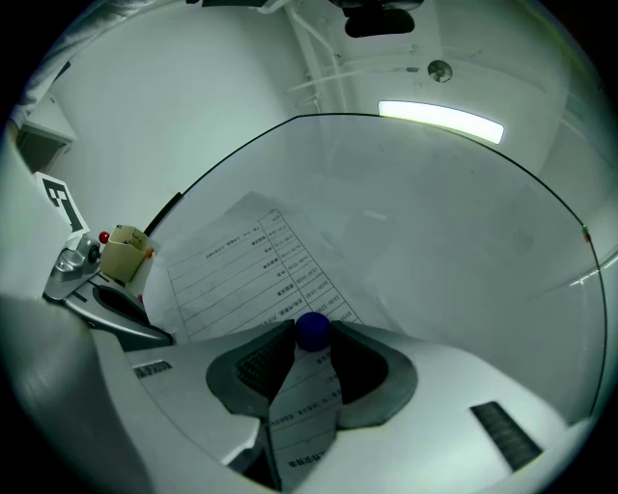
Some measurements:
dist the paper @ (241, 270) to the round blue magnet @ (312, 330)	105 mm
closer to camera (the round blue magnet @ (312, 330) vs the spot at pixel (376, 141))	the round blue magnet @ (312, 330)
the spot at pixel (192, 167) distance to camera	903 mm
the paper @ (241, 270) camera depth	157 mm
